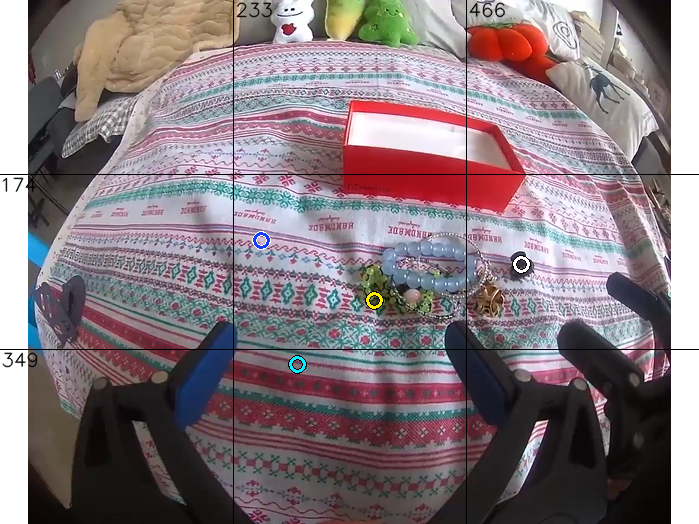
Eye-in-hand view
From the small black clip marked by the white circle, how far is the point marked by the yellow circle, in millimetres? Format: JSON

{"result_mm": 138}

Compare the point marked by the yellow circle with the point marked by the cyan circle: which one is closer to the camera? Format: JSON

{"result": "point marked by the cyan circle"}

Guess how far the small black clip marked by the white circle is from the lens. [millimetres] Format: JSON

{"result_mm": 176}

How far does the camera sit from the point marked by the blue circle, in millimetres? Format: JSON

{"result_mm": 197}

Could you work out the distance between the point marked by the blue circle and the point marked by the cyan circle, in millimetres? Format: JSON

{"result_mm": 103}

